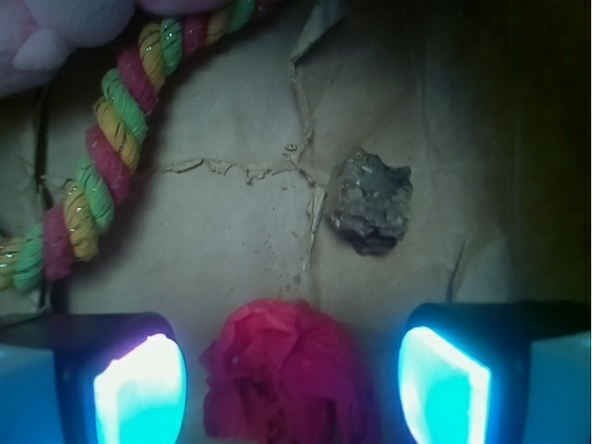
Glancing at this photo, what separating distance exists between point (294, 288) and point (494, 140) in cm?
9.8

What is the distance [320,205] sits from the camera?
125mm

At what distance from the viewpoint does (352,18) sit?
0.119 metres

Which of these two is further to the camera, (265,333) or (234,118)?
(234,118)

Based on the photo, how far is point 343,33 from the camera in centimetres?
11.9

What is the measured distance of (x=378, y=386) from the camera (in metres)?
0.132

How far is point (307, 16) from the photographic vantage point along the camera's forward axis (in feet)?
0.407

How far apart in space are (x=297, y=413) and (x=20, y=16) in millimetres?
139

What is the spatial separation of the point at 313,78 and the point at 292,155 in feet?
0.103

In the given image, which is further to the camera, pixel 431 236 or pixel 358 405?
pixel 431 236

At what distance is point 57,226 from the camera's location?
94 mm

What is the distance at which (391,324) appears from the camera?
0.439 ft

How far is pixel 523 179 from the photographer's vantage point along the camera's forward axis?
10.5cm

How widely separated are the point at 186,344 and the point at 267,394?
0.169 feet

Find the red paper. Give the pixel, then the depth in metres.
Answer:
(287, 369), 0.084 metres

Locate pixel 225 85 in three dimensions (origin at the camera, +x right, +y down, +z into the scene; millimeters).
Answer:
(-23, -57, 123)

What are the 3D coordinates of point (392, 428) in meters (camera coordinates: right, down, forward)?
(0.050, 0.092, 0.132)
